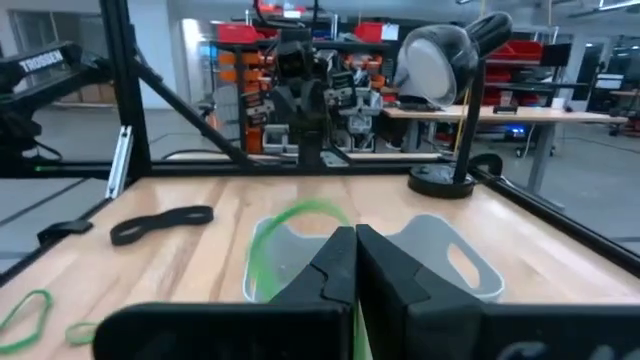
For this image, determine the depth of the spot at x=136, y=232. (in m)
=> 0.435 metres
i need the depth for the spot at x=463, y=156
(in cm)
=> 62.7 centimetres
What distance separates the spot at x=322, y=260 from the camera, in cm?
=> 7.7 centimetres
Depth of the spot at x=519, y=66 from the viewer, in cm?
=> 362.6 centimetres
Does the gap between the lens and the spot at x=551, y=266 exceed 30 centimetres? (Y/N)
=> Y
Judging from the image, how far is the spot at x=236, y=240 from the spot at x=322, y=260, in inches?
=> 15.4 inches
